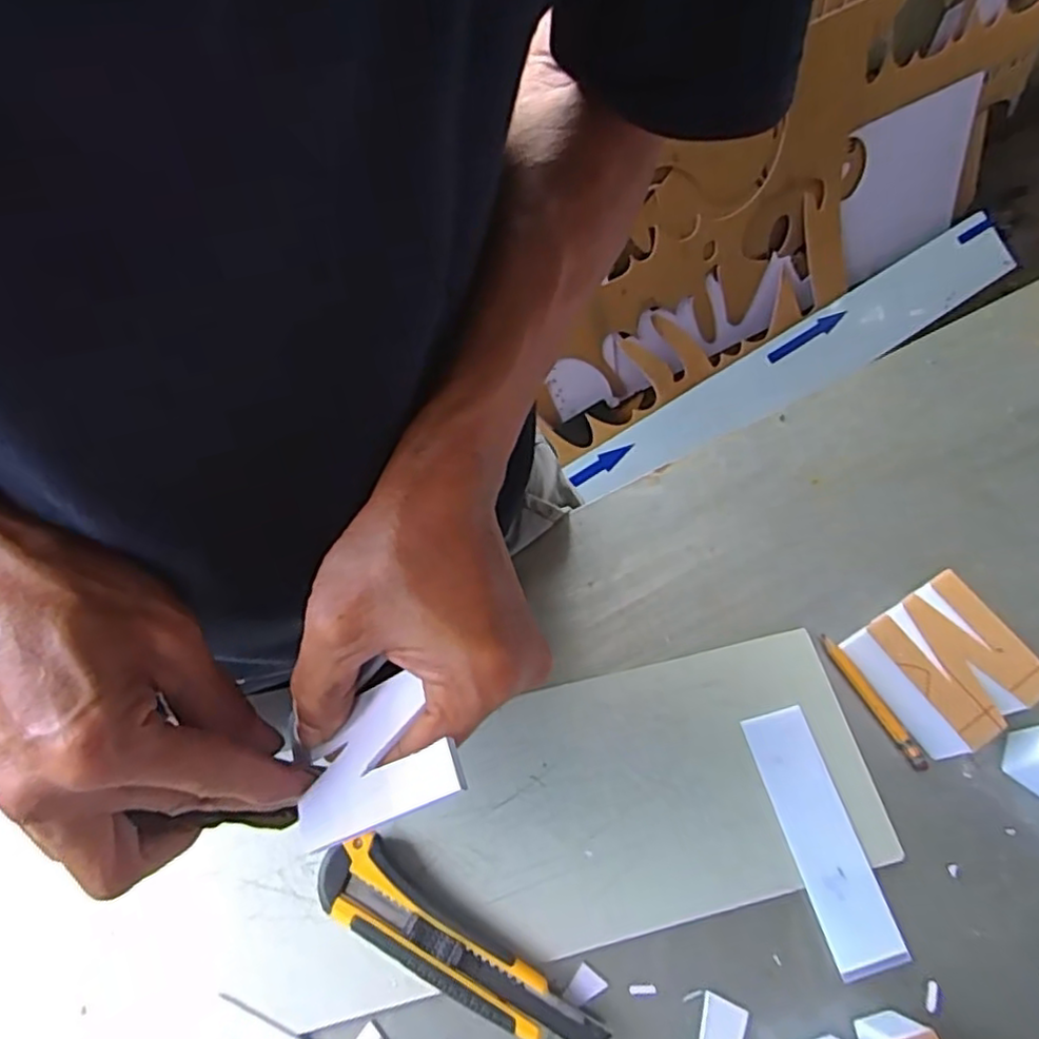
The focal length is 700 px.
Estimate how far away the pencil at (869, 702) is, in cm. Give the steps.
Edges: (822, 636), (925, 770)
Actual size parallel to the image plane ~ 10.5 cm
Apparent size = sqrt((925 - 822)**2 + (770 - 636)**2) = 169 px
Distance = focal length * actual size / apparent size = 700 * 10.5 / 169 = 43.5 cm
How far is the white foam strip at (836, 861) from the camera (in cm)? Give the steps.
Edges: (768, 714), (878, 971)
Actual size parallel to the image plane ~ 15.9 cm
Apparent size = sqrt((878 - 768)**2 + (971 - 714)**2) = 280 px
Distance = focal length * actual size / apparent size = 700 * 15.9 / 280 = 39.8 cm
